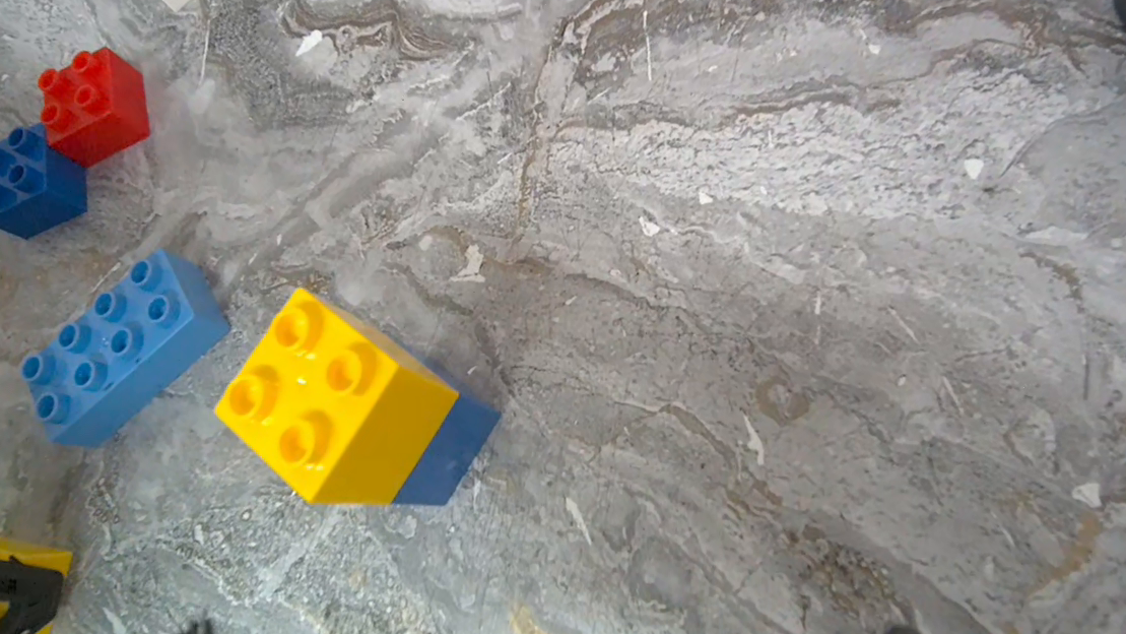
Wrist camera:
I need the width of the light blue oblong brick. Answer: 3.6 cm
